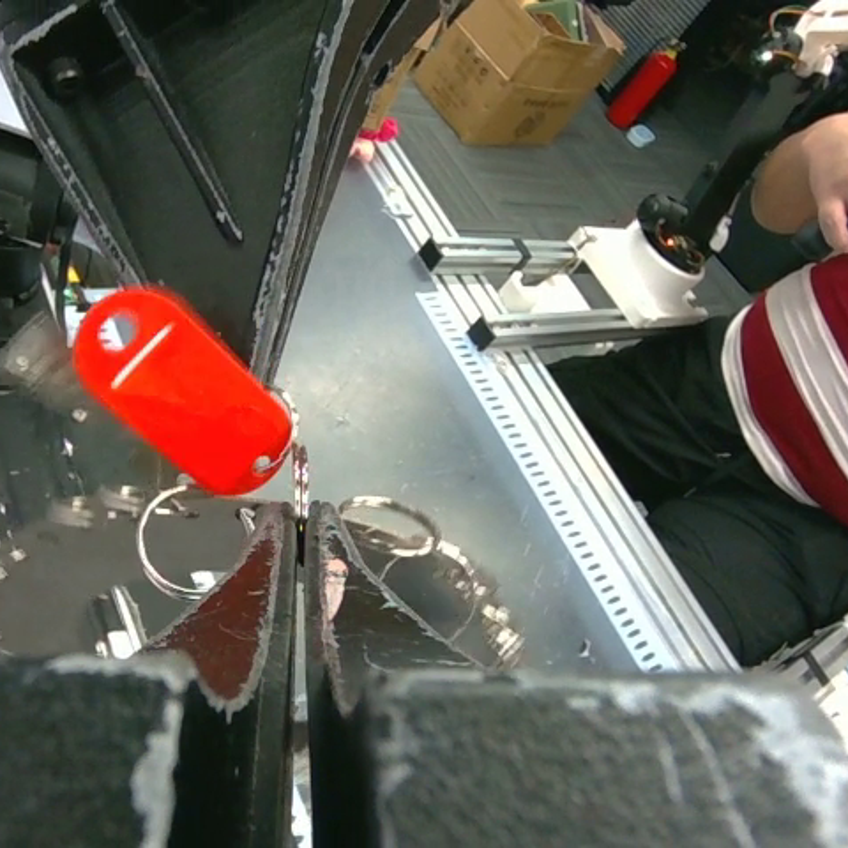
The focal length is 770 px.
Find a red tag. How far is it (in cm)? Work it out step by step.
Location: (165, 378)
Endpoints: (90, 309), (278, 467)
Apparent size = √((278 − 90)² + (467 − 309)²) = 246 px
Real size ≈ 4.5 cm
Depth = focal length × real size / apparent size = 770 × 4.5 / 246 = 14.1 cm
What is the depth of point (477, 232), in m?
2.662
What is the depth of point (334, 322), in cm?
71.6
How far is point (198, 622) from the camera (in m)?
0.090
